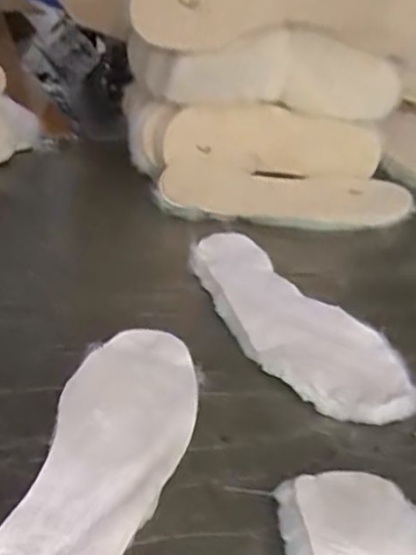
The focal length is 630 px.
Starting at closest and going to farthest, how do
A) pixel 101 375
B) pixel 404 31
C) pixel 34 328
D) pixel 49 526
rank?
pixel 49 526 < pixel 101 375 < pixel 34 328 < pixel 404 31

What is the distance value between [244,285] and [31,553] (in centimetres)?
34.1

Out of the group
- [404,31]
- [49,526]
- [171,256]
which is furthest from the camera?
[404,31]

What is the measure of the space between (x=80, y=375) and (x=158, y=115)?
37.2 cm

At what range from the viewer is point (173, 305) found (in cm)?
57.8

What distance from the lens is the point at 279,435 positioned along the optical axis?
1.449 ft

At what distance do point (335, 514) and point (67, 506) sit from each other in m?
0.159

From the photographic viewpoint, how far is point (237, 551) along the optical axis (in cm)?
35.1

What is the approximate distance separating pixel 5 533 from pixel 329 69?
0.622 m

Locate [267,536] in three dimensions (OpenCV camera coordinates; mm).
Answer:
(37, 157, 361)

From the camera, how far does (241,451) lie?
423mm

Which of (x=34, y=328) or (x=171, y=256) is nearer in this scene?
(x=34, y=328)

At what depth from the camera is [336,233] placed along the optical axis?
72.5 cm

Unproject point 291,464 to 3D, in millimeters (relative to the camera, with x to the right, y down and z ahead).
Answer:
(57, 127, 414)

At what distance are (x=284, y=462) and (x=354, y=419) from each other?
0.244ft

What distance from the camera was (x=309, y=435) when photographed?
0.443 meters

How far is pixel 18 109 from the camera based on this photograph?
84.9cm

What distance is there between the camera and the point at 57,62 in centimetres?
101.1

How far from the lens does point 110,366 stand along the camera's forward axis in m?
0.469

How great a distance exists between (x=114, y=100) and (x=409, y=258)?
0.457 metres

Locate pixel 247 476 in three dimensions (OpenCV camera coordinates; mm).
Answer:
(27, 132, 403)

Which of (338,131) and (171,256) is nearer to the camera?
(171,256)
